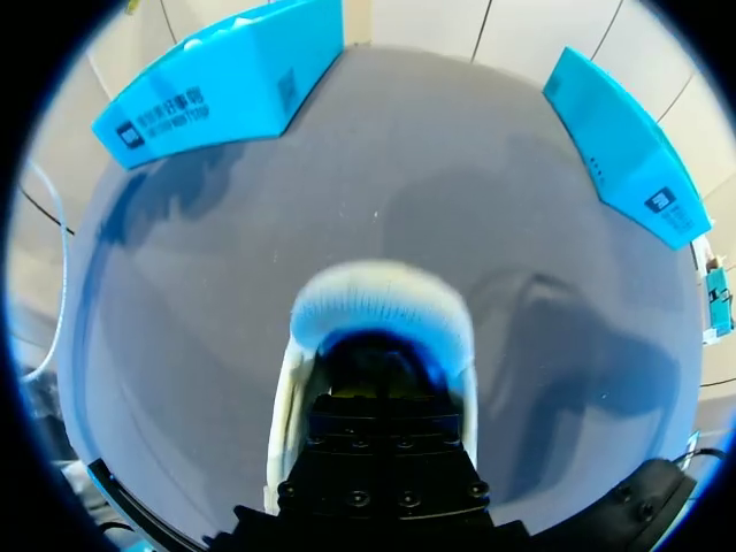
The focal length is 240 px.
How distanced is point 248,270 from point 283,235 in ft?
0.130

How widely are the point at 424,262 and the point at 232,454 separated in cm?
21.8

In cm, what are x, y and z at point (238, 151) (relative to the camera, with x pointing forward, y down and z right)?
(20.4, -14.7, -16.3)

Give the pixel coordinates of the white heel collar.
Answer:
(381,301)

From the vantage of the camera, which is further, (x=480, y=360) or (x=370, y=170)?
(x=370, y=170)

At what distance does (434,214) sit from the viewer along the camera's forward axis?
18.9cm

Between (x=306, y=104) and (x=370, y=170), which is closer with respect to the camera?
(x=370, y=170)

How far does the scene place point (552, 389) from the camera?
15.3 centimetres

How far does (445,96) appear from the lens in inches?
9.74

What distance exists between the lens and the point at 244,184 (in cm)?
19.1

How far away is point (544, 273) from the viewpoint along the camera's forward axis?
18.1 centimetres

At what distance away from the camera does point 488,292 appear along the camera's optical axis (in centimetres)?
17.3

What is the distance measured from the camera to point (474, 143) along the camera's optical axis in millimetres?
220

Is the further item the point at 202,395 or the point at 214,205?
the point at 214,205

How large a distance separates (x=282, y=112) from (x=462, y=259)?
9.11 inches

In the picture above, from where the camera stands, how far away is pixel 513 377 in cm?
15.6

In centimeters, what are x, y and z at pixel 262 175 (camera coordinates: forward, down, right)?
(19.4, -10.3, -11.7)

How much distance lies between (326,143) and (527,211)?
20.9 centimetres
